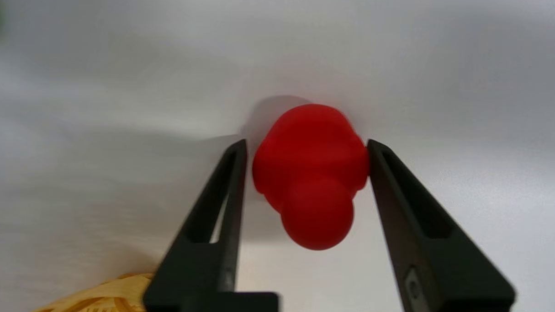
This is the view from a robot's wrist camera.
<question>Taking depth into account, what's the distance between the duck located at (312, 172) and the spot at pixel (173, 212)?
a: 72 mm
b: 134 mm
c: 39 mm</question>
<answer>a</answer>
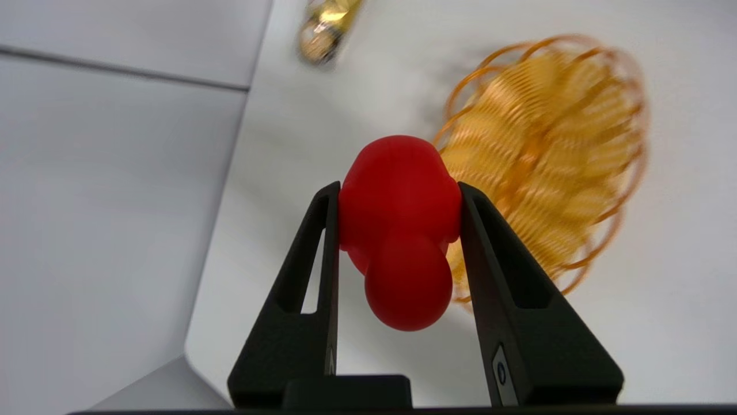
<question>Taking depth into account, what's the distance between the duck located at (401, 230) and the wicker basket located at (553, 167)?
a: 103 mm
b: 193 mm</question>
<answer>b</answer>
